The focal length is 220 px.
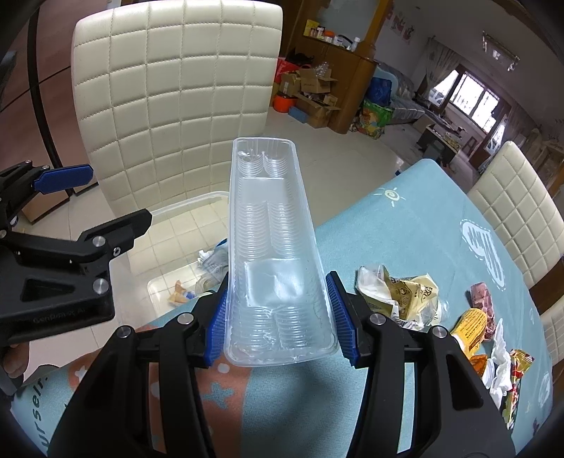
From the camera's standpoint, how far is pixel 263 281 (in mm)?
121

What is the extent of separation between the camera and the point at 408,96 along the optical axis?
3.542 metres

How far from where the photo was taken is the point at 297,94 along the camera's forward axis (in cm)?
187.6

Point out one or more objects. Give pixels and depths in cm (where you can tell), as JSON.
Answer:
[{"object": "long clear tray", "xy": [271, 247]}, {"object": "table", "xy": [405, 229], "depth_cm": 22.5}]

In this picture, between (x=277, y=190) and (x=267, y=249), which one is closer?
(x=267, y=249)

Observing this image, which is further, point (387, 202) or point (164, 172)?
point (164, 172)

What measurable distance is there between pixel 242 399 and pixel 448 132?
3.551 metres

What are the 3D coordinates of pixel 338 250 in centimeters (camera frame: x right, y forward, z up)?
(5.0, 18.4, -2.1)

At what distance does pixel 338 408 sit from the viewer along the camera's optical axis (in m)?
0.104

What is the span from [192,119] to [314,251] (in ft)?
1.223

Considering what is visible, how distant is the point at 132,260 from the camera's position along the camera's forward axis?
41.6 centimetres

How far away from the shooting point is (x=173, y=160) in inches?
15.63

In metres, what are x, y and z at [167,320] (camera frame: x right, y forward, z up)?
(-0.078, 0.125, -0.064)

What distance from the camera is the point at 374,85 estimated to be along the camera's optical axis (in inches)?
75.64

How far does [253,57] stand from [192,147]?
0.725ft

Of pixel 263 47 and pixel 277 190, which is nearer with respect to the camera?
pixel 277 190

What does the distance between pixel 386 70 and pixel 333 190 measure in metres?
3.251

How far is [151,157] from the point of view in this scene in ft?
1.171
